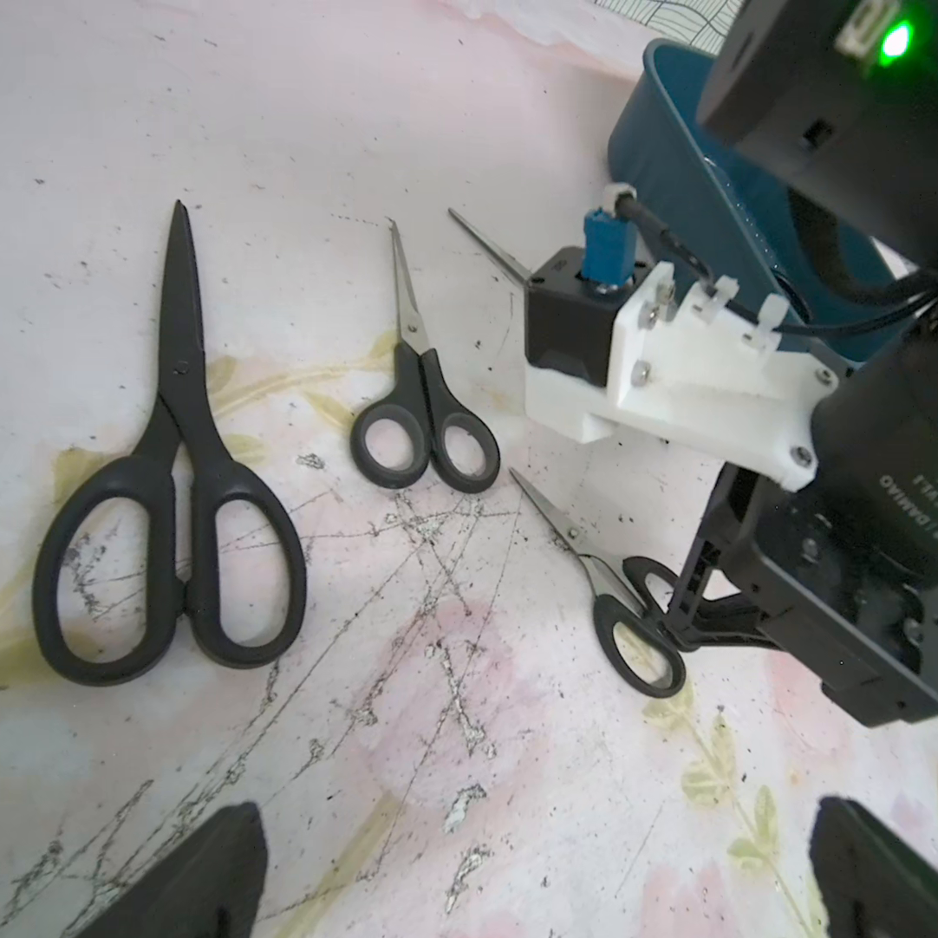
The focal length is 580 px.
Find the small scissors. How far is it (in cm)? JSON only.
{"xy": [621, 609], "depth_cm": 26.3}
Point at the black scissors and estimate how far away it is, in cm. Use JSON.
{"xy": [135, 478], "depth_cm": 18.2}
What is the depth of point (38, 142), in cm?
21.9
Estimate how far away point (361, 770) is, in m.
0.189
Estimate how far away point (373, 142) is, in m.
0.306
